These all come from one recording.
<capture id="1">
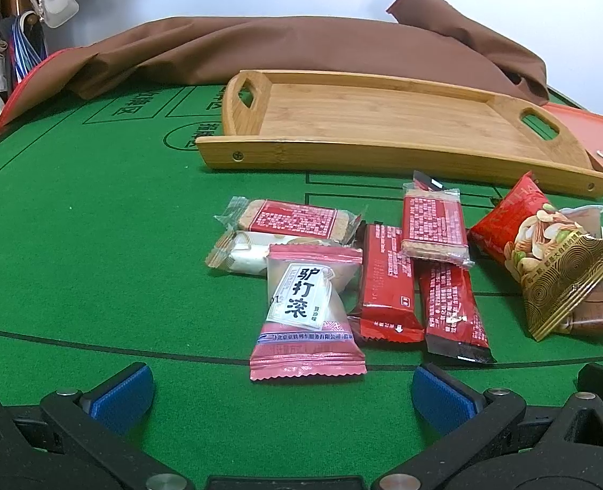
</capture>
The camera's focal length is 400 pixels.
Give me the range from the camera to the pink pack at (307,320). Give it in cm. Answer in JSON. {"estimate_cm": 15.7}
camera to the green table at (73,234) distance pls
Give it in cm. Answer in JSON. {"estimate_cm": 23.4}
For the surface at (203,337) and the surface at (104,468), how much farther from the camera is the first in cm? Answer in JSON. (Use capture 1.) {"estimate_cm": 11.4}
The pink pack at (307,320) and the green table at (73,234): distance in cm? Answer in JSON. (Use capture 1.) {"estimate_cm": 17.6}
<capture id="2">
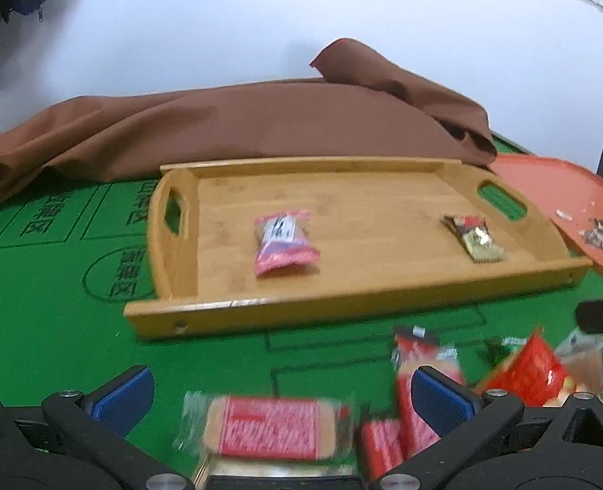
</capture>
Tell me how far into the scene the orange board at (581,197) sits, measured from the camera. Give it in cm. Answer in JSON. {"estimate_cm": 49.3}
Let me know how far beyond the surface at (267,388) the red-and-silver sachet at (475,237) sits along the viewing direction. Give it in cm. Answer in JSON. {"estimate_cm": 12.2}
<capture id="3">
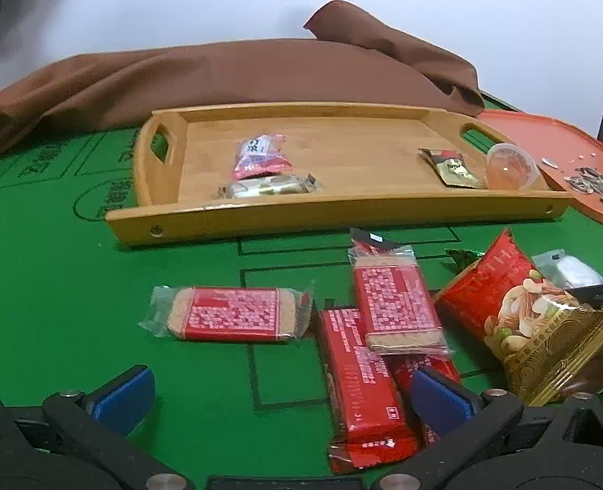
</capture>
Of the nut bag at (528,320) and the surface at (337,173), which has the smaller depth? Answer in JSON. {"estimate": "nut bag at (528,320)"}
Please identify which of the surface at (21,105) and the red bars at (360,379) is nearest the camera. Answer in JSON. {"estimate": "red bars at (360,379)"}
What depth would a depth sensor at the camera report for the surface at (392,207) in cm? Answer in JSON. {"estimate_cm": 26.9}
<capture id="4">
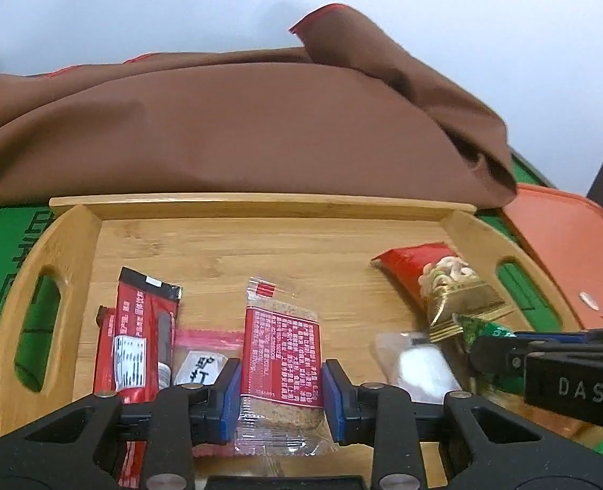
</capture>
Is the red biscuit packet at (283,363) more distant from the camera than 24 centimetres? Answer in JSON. {"estimate": false}
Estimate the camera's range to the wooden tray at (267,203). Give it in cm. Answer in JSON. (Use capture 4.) {"estimate_cm": 30.7}
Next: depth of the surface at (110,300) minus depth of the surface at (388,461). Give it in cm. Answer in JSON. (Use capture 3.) {"estimate_cm": 7.3}
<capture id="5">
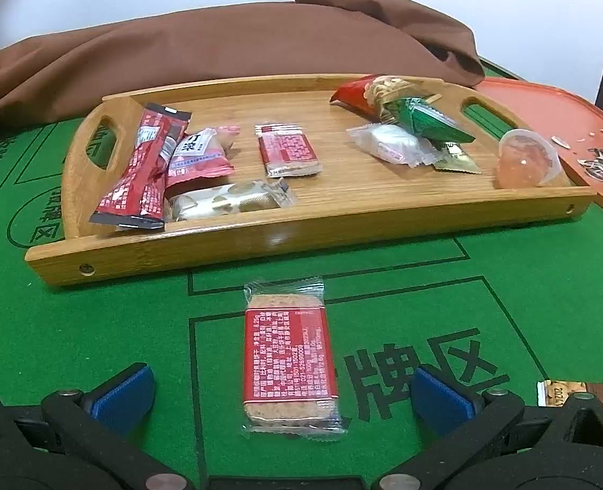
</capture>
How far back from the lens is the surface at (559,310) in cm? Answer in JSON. {"estimate_cm": 18.9}
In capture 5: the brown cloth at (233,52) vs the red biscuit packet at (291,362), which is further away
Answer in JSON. {"estimate": "brown cloth"}
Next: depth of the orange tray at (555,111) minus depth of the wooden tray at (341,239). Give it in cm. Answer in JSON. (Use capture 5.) {"estimate_cm": 25.6}
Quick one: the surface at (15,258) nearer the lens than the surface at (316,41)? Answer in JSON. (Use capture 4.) {"estimate": true}
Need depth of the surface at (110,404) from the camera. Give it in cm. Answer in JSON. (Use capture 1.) {"estimate_cm": 9.9}
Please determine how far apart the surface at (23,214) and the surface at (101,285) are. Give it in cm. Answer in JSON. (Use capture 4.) {"estimate_cm": 13.4}
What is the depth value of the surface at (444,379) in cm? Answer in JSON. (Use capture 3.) {"estimate_cm": 11.9}
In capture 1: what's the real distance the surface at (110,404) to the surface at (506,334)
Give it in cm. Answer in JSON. {"estimate_cm": 17.6}
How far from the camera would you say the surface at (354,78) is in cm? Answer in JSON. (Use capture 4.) {"estimate_cm": 47.2}
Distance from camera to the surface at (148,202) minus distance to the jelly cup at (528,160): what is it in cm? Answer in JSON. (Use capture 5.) {"estimate_cm": -5.8}
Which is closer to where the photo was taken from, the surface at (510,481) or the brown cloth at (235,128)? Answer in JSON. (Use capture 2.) {"estimate": "surface at (510,481)"}
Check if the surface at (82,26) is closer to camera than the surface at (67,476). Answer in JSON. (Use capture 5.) {"estimate": false}
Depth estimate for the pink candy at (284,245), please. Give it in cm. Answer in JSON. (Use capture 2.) {"estimate_cm": 28.2}
